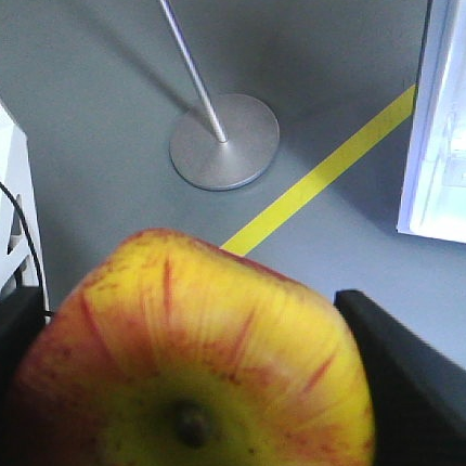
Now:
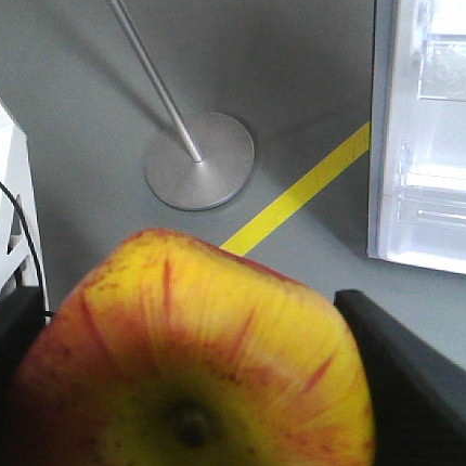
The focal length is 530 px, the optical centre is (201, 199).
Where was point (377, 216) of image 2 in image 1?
[414, 186]
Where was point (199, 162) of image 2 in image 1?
[224, 142]
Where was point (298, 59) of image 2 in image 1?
[322, 41]
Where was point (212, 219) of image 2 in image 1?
[238, 198]
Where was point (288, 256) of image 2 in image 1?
[316, 233]
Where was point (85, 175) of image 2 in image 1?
[108, 156]
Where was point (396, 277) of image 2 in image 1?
[425, 253]
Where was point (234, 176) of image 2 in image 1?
[260, 156]
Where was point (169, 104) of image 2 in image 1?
[198, 82]
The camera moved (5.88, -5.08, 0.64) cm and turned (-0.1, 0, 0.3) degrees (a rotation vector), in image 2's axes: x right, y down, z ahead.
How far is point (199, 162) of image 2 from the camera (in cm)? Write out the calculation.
In image 1: (224, 142)
Lens distortion: small
Corrected for the turn = (224, 142) rotated by (0.1, 0, -0.3) degrees = (224, 141)
Disparity in x = 224 − 199 = 25 px
Pixels from centre = 224 − 201 = 23 px
Depth = (focal length × move right − pixels from centre × move ahead) ÷ disparity = (530 × 5.88 − 23 × 0.64) ÷ 25 = (3116.4 − 14.72) ÷ 25 = 3101.68 ÷ 25 = 124.1 cm
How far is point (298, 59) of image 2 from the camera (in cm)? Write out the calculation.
In image 1: (322, 41)
Lens distortion: small
Corrected for the turn = (322, 41) rotated by (0.1, 0, -0.3) degrees = (321, 39)
Disparity in x = 321 − 298 = 23 px
Pixels from centre = 321 − 201 = 120 px
Depth = (focal length × move right − pixels from centre × move ahead) ÷ disparity = (530 × 5.88 − 120 × 0.64) ÷ 23 = (3116.4 − 76.8) ÷ 23 = 3039.6 ÷ 23 = 132.2 cm
